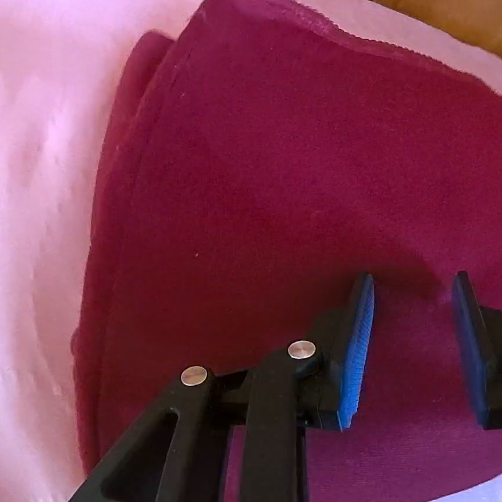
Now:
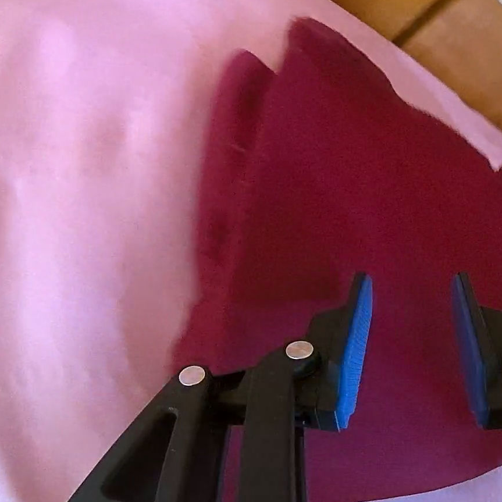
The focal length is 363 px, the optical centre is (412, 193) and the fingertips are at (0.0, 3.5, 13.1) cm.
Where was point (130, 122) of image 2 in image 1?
[47, 134]
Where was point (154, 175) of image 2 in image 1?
[66, 176]
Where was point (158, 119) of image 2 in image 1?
[72, 123]
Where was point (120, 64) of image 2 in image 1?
[41, 87]
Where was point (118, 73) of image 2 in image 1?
[38, 95]
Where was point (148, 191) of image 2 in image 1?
[60, 193]
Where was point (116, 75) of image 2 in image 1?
[36, 98]
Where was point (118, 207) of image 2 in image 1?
[36, 215]
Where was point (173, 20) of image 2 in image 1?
[95, 34]
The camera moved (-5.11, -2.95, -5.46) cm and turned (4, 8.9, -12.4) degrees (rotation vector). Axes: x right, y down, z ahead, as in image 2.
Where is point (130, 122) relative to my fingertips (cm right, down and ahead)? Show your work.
In image 1: (47, 134)
Lens distortion: too large to triangulate
Depth by eye ≈ 14.3 cm
Right of the camera ≈ -14.7 cm
Down from the camera ≈ -3.7 cm
From the fingertips = (right, down, depth) − fingertips = (-14.7, -3.7, 14.3) − (0.0, 3.5, 13.1) = (-14.7, -7.2, 1.2) cm
Between the fingers? no
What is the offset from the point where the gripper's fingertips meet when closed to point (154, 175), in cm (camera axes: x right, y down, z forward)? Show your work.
In image 1: (66, 176)
Lens distortion: too large to triangulate
Depth by eye ≈ 14.3 cm
Right of the camera ≈ -12.5 cm
Down from the camera ≈ -0.9 cm
From the fingertips = (right, down, depth) − fingertips = (-12.5, -0.9, 14.3) − (0.0, 3.5, 13.1) = (-12.5, -4.4, 1.2) cm
Between the fingers? no
